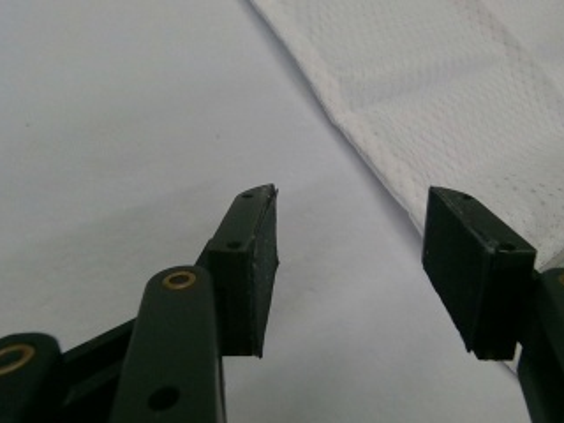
[request] What's the as-the-crow-flies distance from pixel <20, 369> to pixel <32, 323>?
[1] 0.158 meters
[2] 0.084 meters
[reply] 2
[request] For this image, determine the depth of pixel <533, 51>.
[1] 0.228 meters
[2] 0.427 meters
[reply] 1
[request] Along the viewing direction, how far away is pixel <32, 323>?
[1] 0.215 meters
[2] 0.128 meters
[reply] 2
[request] Looking at this photo, what's the depth of pixel <20, 369>?
[1] 0.121 meters
[2] 0.057 meters
[reply] 2
[request] Between pixel <402, 18> and pixel <80, 201>, which is further from where the shot was taken?
[1] pixel <402, 18>
[2] pixel <80, 201>
[reply] 1
[request] From this vantage point, how far off is pixel <520, 46>?
[1] 0.327 meters
[2] 0.158 meters
[3] 0.227 meters
[reply] 3
[request] is pixel <552, 110> closer than 0.3 meters to the camera
[1] No
[2] Yes
[reply] 2
